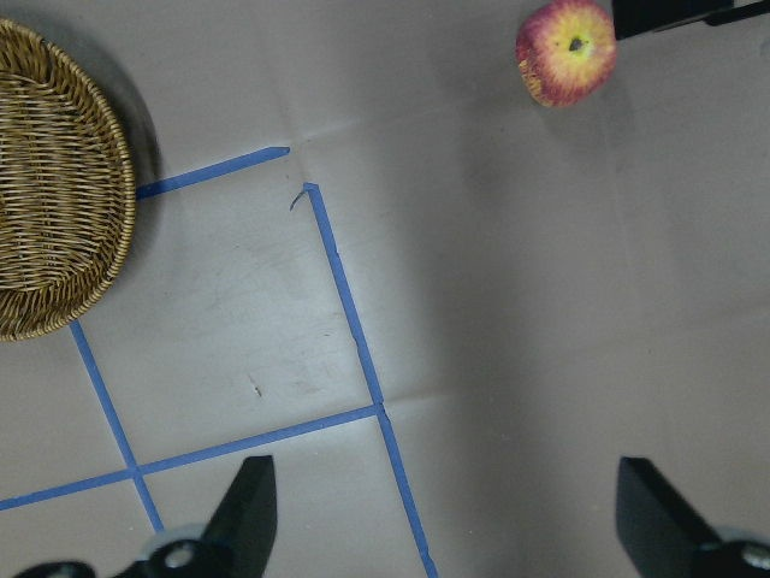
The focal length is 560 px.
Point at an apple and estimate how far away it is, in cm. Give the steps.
Pixel: (566, 42)
Opposite edges: (516, 53), (615, 53)
Size in the image = 615 − 516 = 99 px
Physical size ≈ 6.9 cm
Depth = focal length × physical size ÷ size in the image = 560 × 6.9 ÷ 99 = 39.0 cm
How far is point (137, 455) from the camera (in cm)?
50.9
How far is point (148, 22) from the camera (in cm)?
43.3
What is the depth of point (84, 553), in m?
0.532
